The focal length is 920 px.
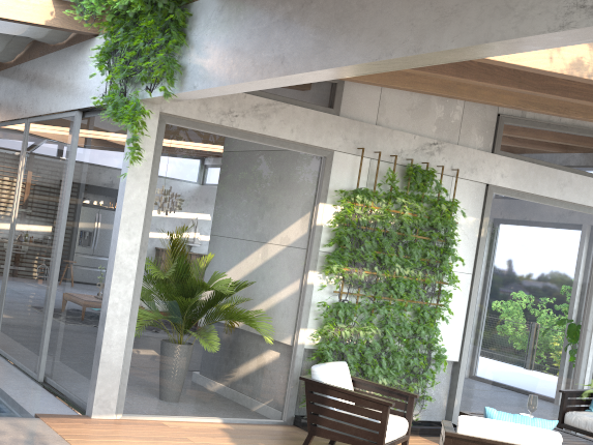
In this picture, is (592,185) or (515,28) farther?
(592,185)

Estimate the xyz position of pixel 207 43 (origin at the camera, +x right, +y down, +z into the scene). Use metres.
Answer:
(-0.64, -1.29, 6.67)

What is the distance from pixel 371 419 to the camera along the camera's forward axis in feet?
24.2

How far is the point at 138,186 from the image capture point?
304 inches

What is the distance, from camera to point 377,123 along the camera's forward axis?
356 inches

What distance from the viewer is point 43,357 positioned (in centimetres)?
899

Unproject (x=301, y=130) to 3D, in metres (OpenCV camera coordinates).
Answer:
(0.05, -0.84, 8.54)

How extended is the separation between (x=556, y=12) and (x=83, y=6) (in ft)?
16.6

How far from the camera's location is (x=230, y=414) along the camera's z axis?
8.38 m

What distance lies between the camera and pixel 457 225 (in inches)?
367

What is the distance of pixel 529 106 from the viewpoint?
935 centimetres

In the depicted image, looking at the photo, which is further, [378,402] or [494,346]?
[494,346]

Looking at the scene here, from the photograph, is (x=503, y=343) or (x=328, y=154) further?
(x=503, y=343)

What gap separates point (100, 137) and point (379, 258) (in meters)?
2.91

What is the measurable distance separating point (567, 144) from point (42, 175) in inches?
229

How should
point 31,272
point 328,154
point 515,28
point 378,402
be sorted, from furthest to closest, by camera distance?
point 31,272 > point 328,154 > point 378,402 > point 515,28

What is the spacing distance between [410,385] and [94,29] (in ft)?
15.2

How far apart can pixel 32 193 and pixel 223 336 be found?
10.4 ft

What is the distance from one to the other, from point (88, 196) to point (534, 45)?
5565 millimetres

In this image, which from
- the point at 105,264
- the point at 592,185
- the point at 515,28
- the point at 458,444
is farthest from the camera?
the point at 592,185

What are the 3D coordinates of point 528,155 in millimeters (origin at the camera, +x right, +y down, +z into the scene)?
(2521, -722, 10151)

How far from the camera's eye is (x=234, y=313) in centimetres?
835

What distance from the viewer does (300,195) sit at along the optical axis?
864 cm
